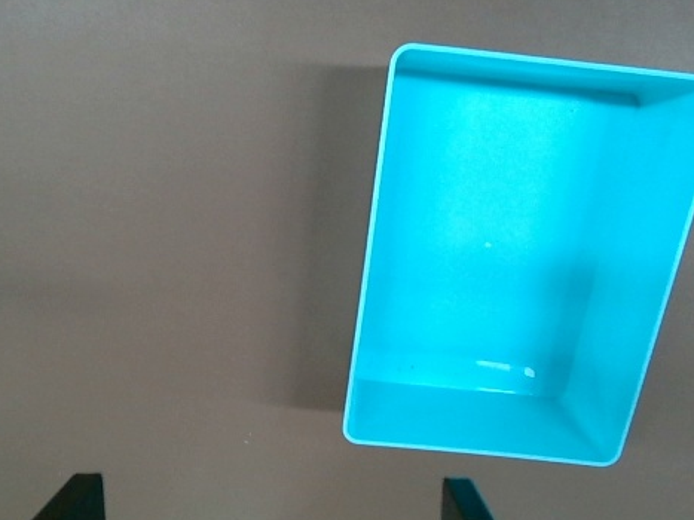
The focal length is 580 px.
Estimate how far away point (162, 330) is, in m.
0.57
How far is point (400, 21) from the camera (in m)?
0.49
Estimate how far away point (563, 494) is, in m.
0.62
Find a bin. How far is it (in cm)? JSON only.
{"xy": [508, 280], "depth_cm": 55.0}
